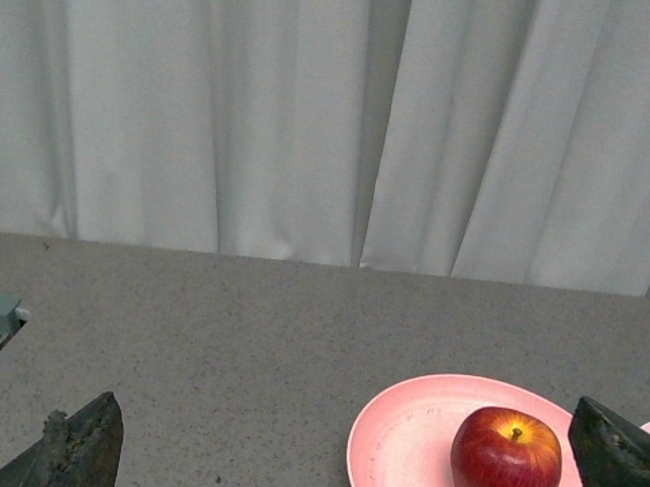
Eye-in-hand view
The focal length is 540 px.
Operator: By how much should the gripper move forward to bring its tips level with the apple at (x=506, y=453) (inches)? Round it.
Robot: The apple at (x=506, y=453): 8 in.
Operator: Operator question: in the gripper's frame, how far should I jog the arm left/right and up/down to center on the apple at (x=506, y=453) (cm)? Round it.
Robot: Move 14 cm to the right and 21 cm down.
